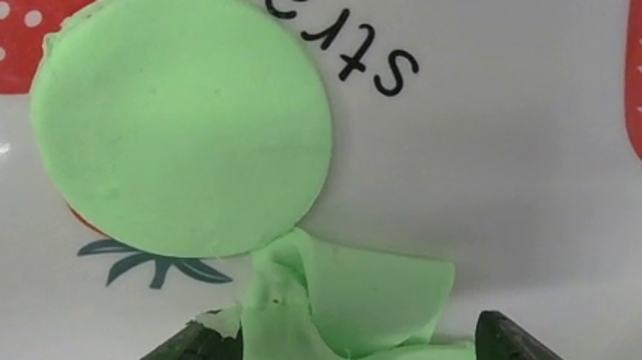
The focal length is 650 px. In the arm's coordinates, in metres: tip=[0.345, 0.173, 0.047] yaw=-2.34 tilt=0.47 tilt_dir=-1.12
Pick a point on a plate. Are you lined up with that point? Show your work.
Plate: at (547, 173)
Spot straight below the gripper: (341, 284)
Offset right in the picture ≈ 0.055 m
Offset up in the picture ≈ 0.025 m
Picture right, in the arm's axes = (cos(yaw), sin(yaw)) = (cos(-2.34), sin(-2.34)) = (-0.696, -0.718)
Picture up, in the arm's axes = (-sin(yaw), cos(yaw)) = (0.718, -0.696)
Move = offset right × picture right + offset up × picture up = 0.055 × (-0.696, -0.718) + 0.025 × (0.718, -0.696) = (-0.020, -0.057) m
New position = tip + move = (0.345, 0.173) + (-0.020, -0.057) = (0.325, 0.116) m
Length of the move = √((-0.020)² + (-0.057)²) = 0.060 m
Lined up (within 0.02 m)? 0.060 ≥ 0.02, so no
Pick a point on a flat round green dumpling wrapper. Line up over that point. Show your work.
Flat round green dumpling wrapper: at (180, 121)
Spot straight below the gripper: (341, 284)
Offset right in the picture ≈ -0.035 m
Offset up in the picture ≈ 0.044 m
Picture right, in the arm's axes = (cos(yaw), sin(yaw)) = (cos(-2.34), sin(-2.34)) = (-0.696, -0.718)
Picture up, in the arm's axes = (-sin(yaw), cos(yaw)) = (0.718, -0.696)
Move = offset right × picture right + offset up × picture up = -0.035 × (-0.696, -0.718) + 0.044 × (0.718, -0.696) = (0.056, -0.005) m
New position = tip + move = (0.345, 0.173) + (0.056, -0.005) = (0.401, 0.168) m
Length of the move = √(0.056² + (-0.005)²) = 0.056 m
Lined up to begin with (within 0.02 m)? 0.056 ≥ 0.02, so no
